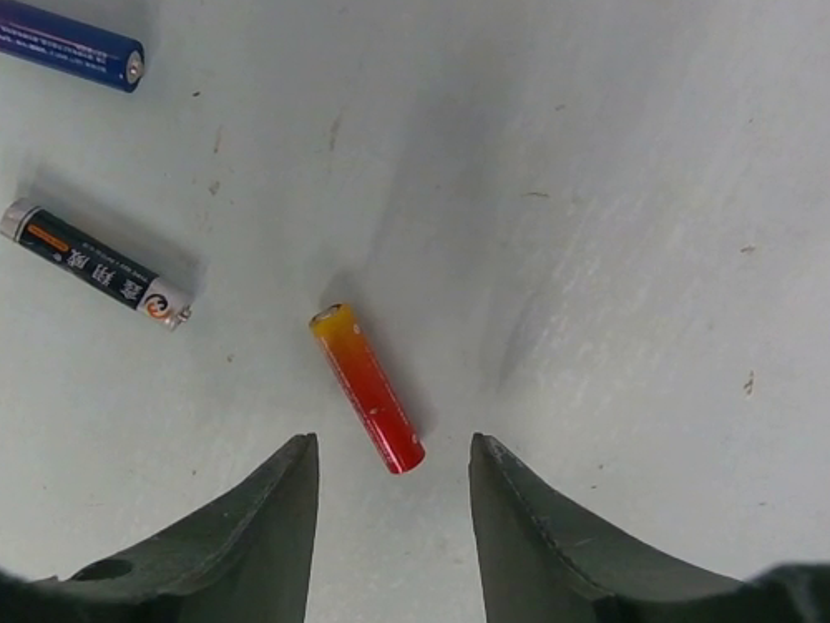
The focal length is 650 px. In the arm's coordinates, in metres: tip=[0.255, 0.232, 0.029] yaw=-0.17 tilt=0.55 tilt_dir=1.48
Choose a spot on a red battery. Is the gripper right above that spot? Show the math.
Red battery: pixel (366, 387)
Where the gripper would land: (393, 438)
Gap right in the image: about -0.006 m
Gap up in the image: about 0.013 m
Image right, in the arm's axes = (cos(yaw), sin(yaw)) = (cos(-0.17), sin(-0.17)) = (0.986, -0.169)
Image up, in the arm's axes = (-sin(yaw), cos(yaw)) = (0.169, 0.986)
Move = gap right * image right + gap up * image up = -0.006 * (0.986, -0.169) + 0.013 * (0.169, 0.986) = (-0.004, 0.014) m
Goal = tip + move = (0.255, 0.232) + (-0.004, 0.014) = (0.251, 0.246) m
Length of the move = sqrt((-0.004)^2 + 0.014^2) = 0.015 m
Lined up (within 0.02 m)? 0.015 < 0.02, so yes
